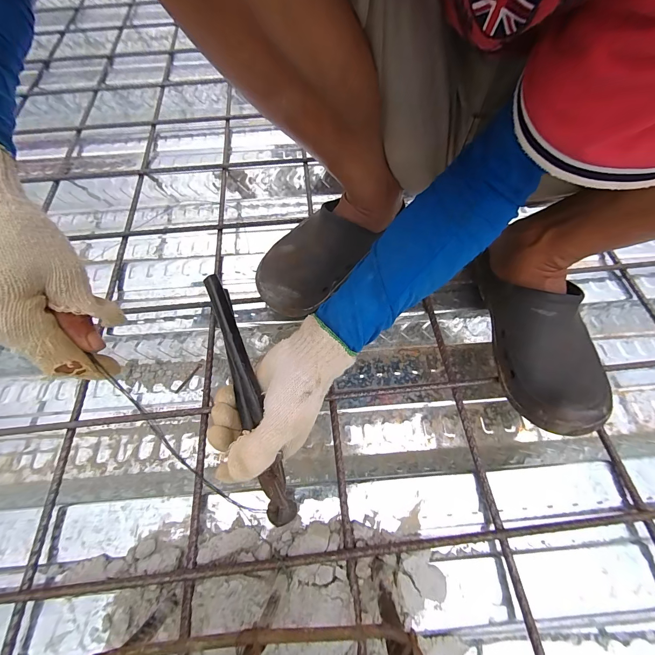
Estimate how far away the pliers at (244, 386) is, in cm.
31.5
